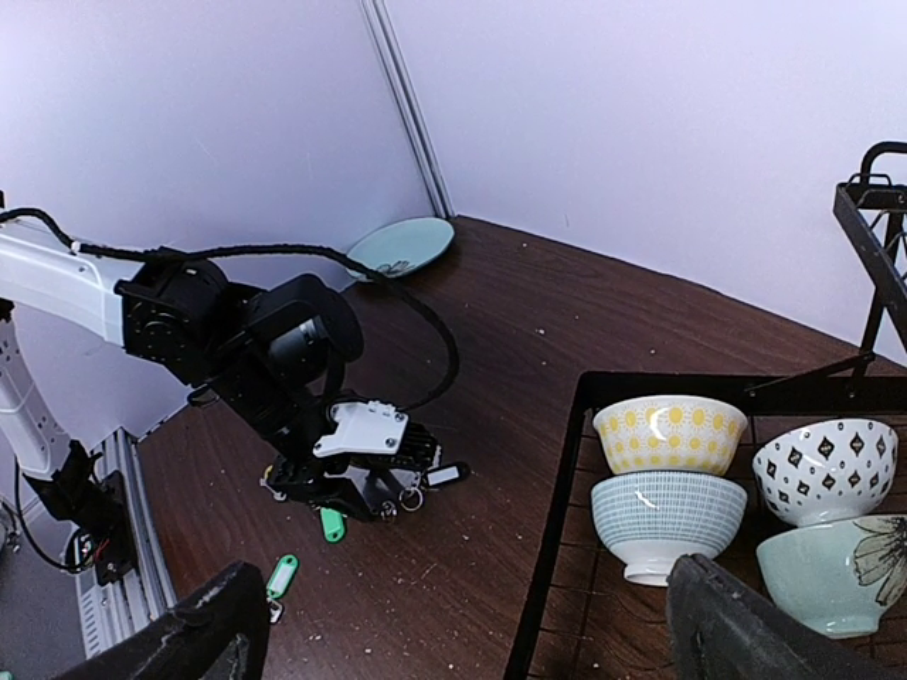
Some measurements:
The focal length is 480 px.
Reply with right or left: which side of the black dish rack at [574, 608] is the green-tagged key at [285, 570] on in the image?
left
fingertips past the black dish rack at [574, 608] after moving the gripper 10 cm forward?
no
